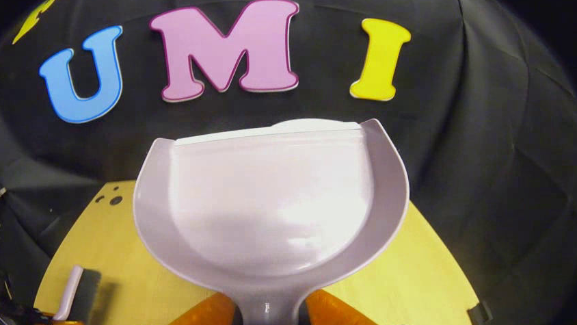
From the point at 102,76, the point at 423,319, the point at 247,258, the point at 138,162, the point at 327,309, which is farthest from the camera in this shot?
the point at 138,162

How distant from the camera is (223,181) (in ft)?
0.562

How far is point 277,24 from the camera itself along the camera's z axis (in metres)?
0.309

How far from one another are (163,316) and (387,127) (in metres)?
0.614

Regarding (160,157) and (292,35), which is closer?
(160,157)

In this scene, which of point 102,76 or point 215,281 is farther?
point 102,76

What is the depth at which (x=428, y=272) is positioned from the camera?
282 millimetres

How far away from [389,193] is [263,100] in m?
0.325

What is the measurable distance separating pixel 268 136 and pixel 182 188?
3.50 inches

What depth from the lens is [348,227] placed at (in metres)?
0.150

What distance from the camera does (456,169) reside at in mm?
490

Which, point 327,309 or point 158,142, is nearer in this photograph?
point 327,309

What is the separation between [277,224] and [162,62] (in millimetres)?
373

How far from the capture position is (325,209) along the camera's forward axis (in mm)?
158

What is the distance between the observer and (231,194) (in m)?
0.167

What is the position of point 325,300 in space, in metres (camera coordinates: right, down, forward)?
(0.023, 0.086, 0.099)

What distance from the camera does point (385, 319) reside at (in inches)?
8.42

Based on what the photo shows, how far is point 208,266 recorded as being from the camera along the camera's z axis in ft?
0.419

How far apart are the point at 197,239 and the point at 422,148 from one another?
23.64 inches

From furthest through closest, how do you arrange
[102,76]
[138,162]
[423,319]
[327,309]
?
[138,162] → [102,76] → [423,319] → [327,309]

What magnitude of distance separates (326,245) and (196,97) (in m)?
0.368

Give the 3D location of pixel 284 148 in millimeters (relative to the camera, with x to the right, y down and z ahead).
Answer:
(-3, -14, 180)

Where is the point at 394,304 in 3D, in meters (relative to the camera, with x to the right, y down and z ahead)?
(0.170, 0.232, 0.236)
